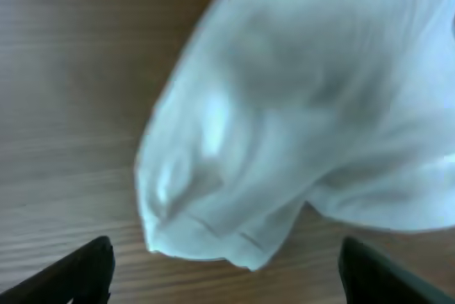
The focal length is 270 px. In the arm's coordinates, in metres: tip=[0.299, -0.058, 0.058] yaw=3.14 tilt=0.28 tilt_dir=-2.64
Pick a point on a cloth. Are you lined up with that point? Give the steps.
Cloth: at (321, 111)
Where the gripper would land: (199, 176)
Gap right in the picture ~ 0.076 m
Gap up in the picture ~ 0.034 m
Picture right, in the arm's axes = (cos(yaw), sin(yaw)) = (cos(3.14), sin(3.14)) = (-1.000, 0.002)
Picture up, in the arm's axes = (-sin(yaw), cos(yaw)) = (-0.002, -1.000)
Move = gap right * picture right + gap up * picture up = 0.076 * (-1.000, 0.002) + 0.034 * (-0.002, -1.000) = (-0.076, -0.034) m
Goal = tip + move = (0.299, -0.058) + (-0.076, -0.034) = (0.223, -0.092) m
Length of the move = sqrt((-0.076)**2 + (-0.034)**2) = 0.083 m
Lined up (within 0.02 m)? 0.083 >= 0.02, so no
